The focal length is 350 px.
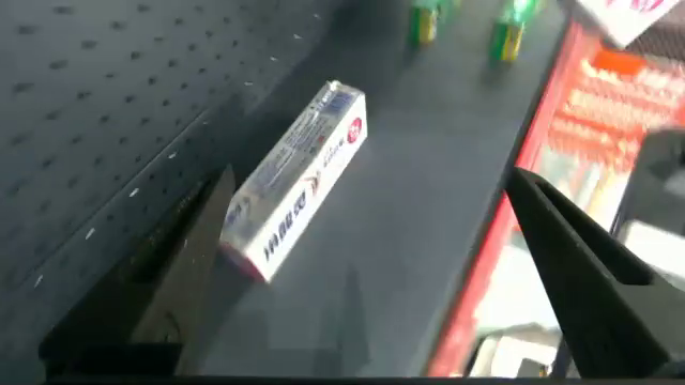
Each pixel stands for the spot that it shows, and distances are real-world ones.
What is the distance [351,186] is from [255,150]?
0.117 metres

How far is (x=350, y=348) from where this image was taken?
260mm

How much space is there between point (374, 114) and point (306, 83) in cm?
9.9

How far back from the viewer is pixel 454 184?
341mm

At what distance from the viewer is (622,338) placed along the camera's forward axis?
0.236ft

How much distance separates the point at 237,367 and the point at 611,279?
0.251m

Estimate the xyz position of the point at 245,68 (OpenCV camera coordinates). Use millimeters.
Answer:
(-104, -139, 378)

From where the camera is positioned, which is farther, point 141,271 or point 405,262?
point 405,262

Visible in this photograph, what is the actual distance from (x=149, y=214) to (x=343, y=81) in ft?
0.865

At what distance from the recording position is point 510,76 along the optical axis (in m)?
0.431

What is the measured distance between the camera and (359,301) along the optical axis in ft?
0.917

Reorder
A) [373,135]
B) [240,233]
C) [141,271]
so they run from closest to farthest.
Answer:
[141,271], [240,233], [373,135]

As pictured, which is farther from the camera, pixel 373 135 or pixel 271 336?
pixel 373 135

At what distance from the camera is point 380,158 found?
14.26 inches

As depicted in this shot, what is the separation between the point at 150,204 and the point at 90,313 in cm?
29.6

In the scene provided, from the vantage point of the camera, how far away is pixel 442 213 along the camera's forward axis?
1.059ft

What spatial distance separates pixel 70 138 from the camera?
9.94 inches

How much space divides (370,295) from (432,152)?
0.167m

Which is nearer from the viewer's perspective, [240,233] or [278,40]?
[240,233]

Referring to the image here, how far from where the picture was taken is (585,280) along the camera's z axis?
83 mm

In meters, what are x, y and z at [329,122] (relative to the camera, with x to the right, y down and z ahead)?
(-0.012, -0.069, 0.323)

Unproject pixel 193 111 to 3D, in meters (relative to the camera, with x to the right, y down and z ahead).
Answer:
(-0.145, -0.083, 0.340)

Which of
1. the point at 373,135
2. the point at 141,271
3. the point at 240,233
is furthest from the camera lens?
the point at 373,135
